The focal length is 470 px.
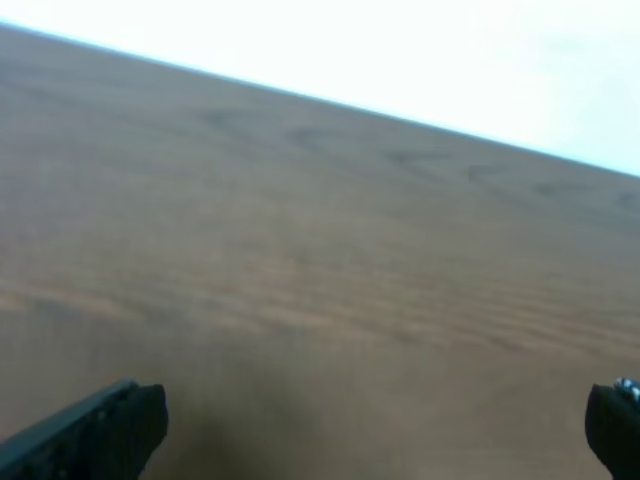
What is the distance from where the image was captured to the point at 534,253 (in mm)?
455

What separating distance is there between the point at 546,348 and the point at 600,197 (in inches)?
13.05

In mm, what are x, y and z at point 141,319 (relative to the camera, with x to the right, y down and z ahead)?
(-106, 48, 297)

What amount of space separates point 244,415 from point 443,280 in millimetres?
199

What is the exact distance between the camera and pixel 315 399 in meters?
0.282

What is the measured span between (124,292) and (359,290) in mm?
158

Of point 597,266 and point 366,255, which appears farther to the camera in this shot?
point 597,266

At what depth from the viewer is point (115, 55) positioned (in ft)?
1.730

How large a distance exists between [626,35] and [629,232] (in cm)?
24.5

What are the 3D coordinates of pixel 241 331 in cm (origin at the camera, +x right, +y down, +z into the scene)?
(-4.9, 5.8, 30.7)

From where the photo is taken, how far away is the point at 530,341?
1.180ft

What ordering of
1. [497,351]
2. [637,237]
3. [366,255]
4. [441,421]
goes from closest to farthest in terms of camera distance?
1. [441,421]
2. [497,351]
3. [366,255]
4. [637,237]

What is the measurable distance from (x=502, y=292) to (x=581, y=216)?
22.2 cm

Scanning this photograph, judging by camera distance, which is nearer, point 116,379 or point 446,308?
point 116,379

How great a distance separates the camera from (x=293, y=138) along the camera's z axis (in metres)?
0.497

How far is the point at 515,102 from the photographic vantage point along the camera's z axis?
0.593 meters

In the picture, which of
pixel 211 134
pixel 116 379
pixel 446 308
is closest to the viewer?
pixel 116 379

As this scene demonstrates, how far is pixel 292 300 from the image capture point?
1.098 ft

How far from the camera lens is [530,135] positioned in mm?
627

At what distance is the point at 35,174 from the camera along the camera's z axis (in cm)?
36.7

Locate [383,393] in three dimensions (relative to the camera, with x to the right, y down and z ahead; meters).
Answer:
(0.041, 0.097, 0.295)

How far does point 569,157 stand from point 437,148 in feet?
0.782
